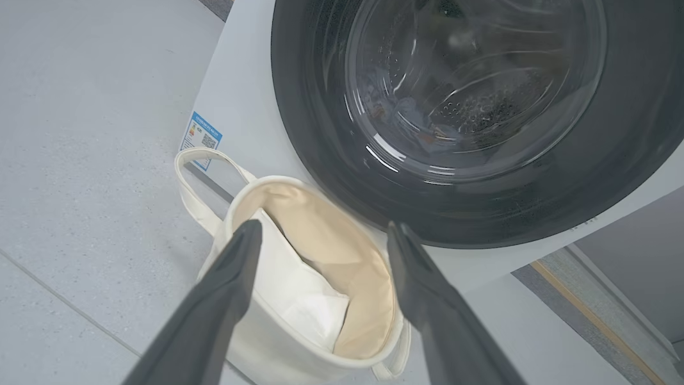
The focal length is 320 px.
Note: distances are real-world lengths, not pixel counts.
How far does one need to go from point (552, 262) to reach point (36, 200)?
60.25 inches

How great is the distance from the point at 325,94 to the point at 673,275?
1.892 metres

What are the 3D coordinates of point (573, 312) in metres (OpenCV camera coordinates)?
(0.936, 0.488, 1.266)

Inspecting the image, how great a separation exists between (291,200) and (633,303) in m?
1.886

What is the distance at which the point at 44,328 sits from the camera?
40.4 cm

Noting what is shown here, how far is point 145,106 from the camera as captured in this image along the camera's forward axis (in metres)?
0.742

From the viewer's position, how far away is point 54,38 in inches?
27.94

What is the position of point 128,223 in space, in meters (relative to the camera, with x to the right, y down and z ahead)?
(-0.384, 0.057, 0.555)

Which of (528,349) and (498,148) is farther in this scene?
(528,349)

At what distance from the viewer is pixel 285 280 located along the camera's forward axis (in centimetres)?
57.0

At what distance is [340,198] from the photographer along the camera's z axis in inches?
20.20

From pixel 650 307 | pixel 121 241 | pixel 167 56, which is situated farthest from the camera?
pixel 650 307

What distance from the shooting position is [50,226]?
0.485 metres

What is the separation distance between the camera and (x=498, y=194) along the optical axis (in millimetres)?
442

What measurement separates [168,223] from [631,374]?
1.845 metres

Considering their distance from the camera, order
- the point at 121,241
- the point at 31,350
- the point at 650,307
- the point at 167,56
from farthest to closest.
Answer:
the point at 650,307, the point at 167,56, the point at 121,241, the point at 31,350

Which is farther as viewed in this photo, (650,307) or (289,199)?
(650,307)

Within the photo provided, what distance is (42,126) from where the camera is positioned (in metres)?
0.573

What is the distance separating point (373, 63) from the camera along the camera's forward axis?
0.463 meters

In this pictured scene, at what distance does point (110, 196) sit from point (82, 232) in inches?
3.44

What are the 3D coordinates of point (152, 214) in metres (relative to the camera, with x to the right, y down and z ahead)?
(-0.360, 0.043, 0.589)

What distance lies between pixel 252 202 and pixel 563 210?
441mm
